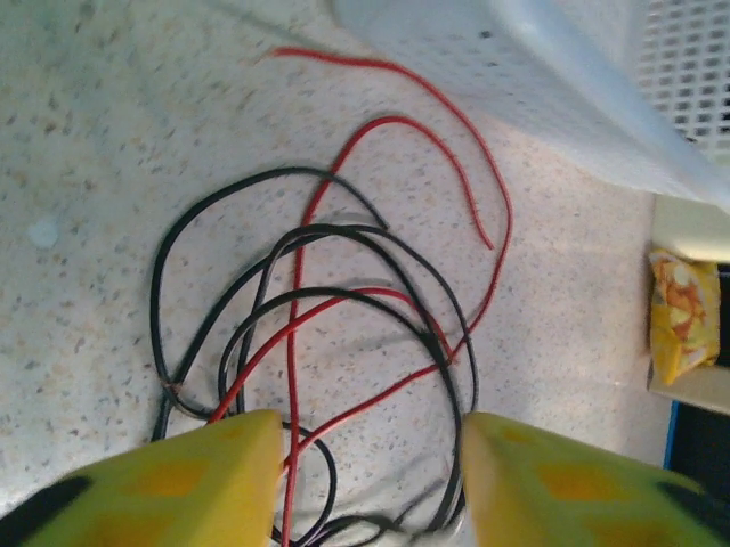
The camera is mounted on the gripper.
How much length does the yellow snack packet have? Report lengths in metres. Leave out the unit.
0.108
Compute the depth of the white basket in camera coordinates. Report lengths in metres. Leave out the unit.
0.120
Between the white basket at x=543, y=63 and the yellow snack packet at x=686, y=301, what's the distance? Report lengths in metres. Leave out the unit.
0.414
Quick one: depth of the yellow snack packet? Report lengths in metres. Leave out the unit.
0.427
